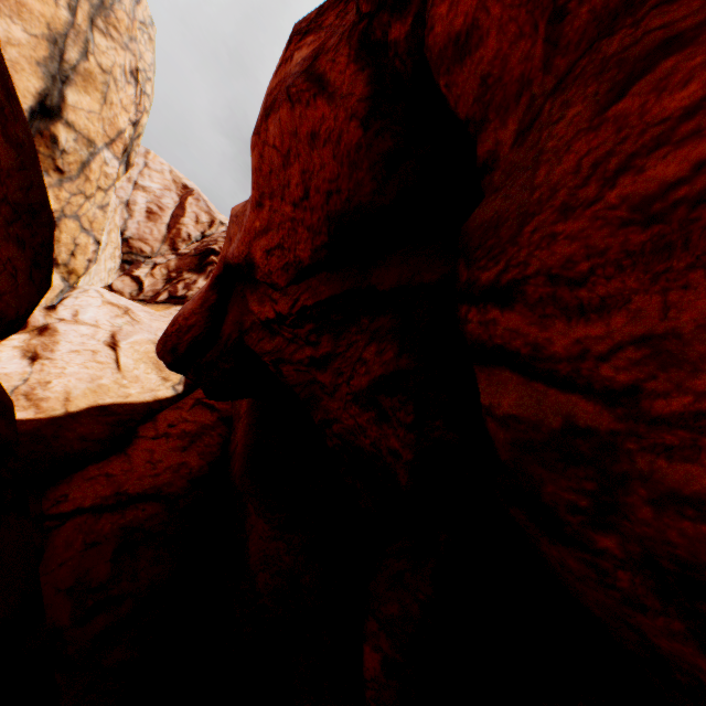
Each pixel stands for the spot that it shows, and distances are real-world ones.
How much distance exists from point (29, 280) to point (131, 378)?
51.9 ft

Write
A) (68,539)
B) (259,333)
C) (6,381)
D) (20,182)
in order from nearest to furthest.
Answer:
(20,182), (259,333), (68,539), (6,381)

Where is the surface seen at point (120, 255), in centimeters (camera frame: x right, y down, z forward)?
(-1973, -830, 3000)

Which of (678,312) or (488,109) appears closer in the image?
(678,312)

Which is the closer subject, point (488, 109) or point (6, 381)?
point (488, 109)

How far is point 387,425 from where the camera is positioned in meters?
4.33

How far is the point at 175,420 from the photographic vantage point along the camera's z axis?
53.3 ft

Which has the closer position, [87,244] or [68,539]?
[68,539]

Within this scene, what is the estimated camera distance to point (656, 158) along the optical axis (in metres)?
1.58

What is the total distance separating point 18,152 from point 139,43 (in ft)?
81.6

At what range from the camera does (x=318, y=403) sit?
637cm

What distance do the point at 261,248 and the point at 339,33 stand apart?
356 cm

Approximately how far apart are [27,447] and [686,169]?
58.9 feet

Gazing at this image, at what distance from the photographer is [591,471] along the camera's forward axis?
1727mm

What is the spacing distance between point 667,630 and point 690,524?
0.52 metres

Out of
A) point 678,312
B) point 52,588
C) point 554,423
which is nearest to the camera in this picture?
point 678,312

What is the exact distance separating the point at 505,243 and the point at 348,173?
2.66 m

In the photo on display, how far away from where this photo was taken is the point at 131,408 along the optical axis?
16.1 metres

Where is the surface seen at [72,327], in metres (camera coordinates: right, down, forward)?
(-12.53, -1.16, 15.76)

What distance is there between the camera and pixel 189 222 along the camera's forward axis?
3262cm

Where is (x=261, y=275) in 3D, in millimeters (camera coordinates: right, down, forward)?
(-1821, -1556, 7062)

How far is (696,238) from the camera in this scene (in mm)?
1492

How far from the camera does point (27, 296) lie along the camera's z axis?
282 cm
